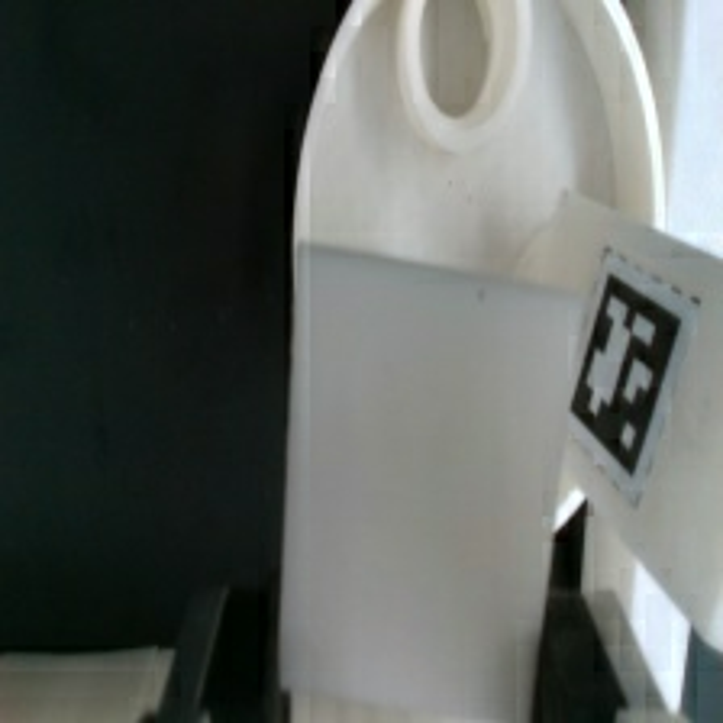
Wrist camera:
Looking at this photo, what's the depth of the point at 372,72?
Answer:
Around 133 millimetres.
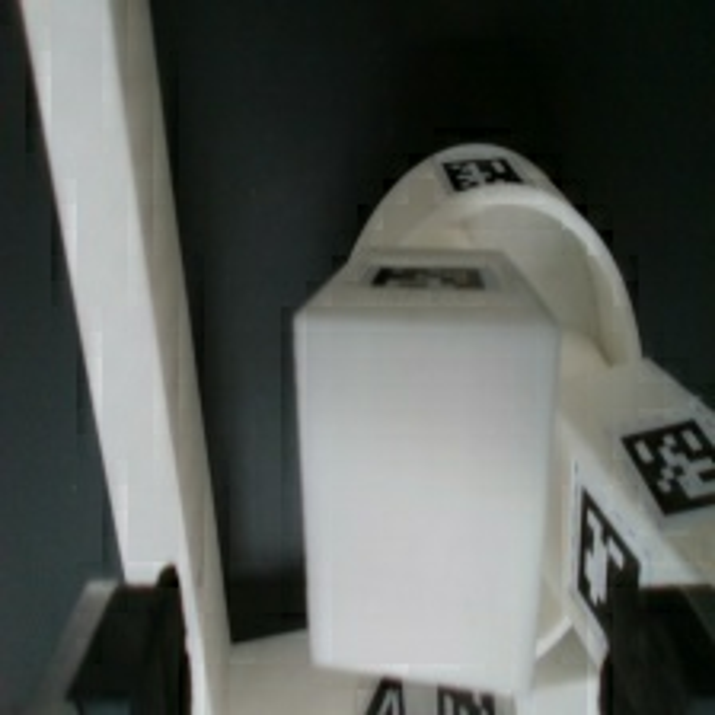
Looking at this photo, what's the depth of the point at 339,556?
Answer:
Around 78 millimetres.
